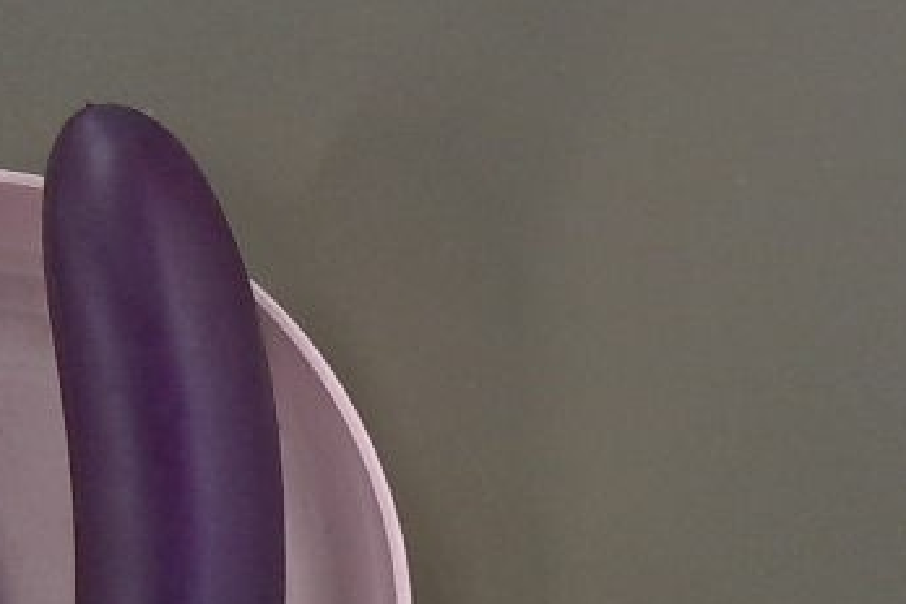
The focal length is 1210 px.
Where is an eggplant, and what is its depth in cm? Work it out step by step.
Location: (165, 384)
Endpoints: (76, 528), (282, 525)
Span in pixels = √((282 - 76)² + (528 - 525)²) = 206 px
Physical span ≈ 3.8 cm
Distance = focal length × physical span / span in pixels = 1210 × 3.8 / 206 = 22.3 cm
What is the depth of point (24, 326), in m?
0.278
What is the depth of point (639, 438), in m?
0.276
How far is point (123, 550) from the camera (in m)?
0.221
